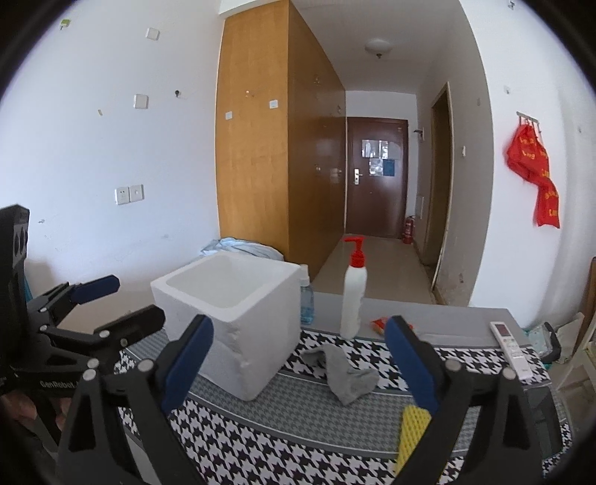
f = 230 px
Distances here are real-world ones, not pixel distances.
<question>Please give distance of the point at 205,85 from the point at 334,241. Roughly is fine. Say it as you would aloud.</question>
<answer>two thousand four hundred seventy-five millimetres</answer>
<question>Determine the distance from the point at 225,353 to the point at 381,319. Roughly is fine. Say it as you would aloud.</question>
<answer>three hundred thirty-two millimetres</answer>
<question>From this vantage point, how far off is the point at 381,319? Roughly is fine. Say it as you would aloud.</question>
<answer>four hundred forty-eight millimetres</answer>
